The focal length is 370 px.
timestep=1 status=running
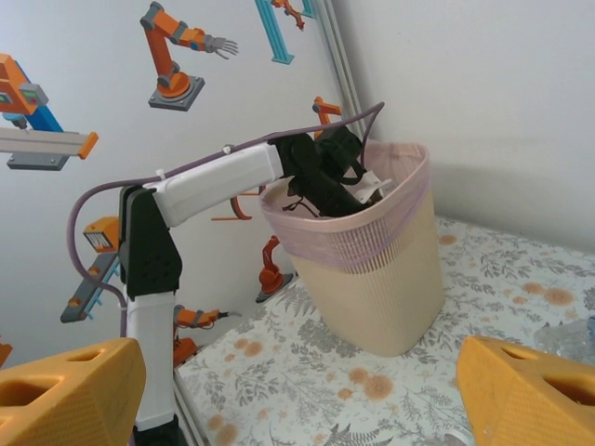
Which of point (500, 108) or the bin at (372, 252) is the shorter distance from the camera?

the bin at (372, 252)

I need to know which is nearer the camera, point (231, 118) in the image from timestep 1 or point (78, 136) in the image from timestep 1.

point (78, 136) in the image from timestep 1

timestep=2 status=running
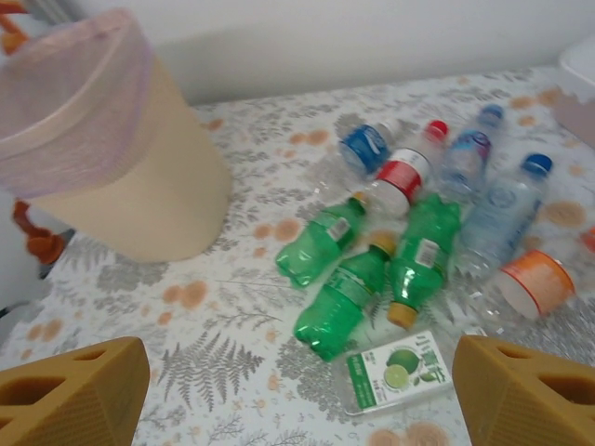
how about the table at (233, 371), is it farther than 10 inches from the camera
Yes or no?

yes

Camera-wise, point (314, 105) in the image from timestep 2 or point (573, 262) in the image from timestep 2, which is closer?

point (573, 262) in the image from timestep 2

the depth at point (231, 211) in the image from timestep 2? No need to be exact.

25 inches

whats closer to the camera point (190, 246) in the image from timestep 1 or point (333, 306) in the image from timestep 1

point (333, 306) in the image from timestep 1

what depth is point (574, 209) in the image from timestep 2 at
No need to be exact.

17 inches

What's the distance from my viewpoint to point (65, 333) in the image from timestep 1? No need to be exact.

29 inches

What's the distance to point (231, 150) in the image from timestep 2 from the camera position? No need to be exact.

29 inches

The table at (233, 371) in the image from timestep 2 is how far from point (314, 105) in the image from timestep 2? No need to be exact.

19 inches

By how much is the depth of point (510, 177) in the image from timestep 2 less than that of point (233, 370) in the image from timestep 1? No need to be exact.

12 inches

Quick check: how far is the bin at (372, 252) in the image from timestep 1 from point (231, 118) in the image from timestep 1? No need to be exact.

19 inches

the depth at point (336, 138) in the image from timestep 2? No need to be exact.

25 inches

